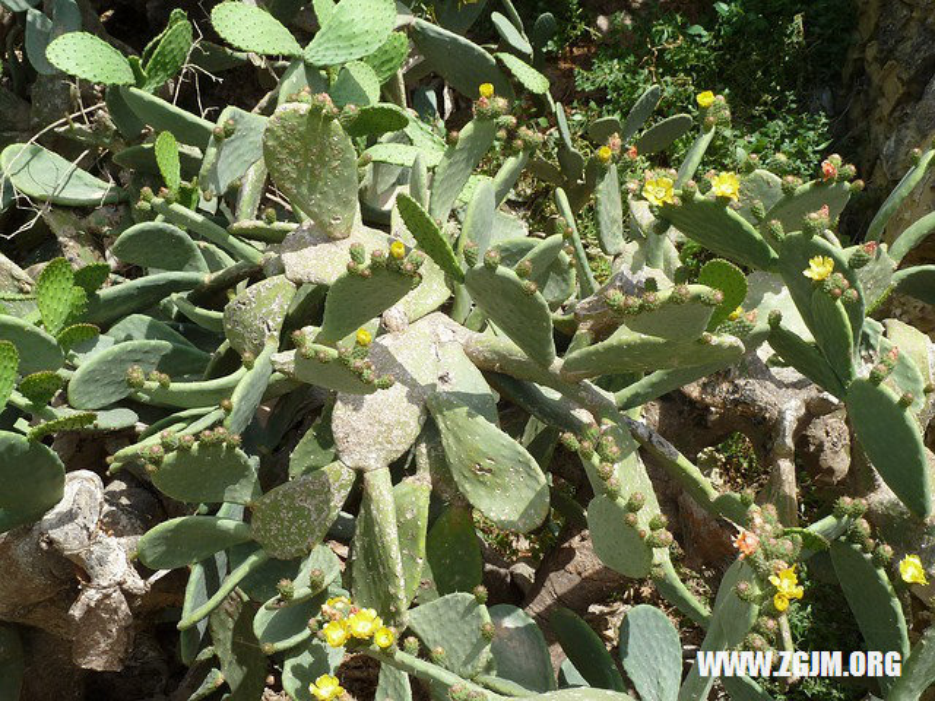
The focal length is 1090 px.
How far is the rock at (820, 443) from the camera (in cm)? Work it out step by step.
Edge pixels: (831, 412), (831, 486)
Actual size ≈ 19.7 cm
Size in the image = 486 - 412 = 74 px
Depth = focal length · actual size / size in the image = 1090 · 19.7 / 74 = 290.2 cm
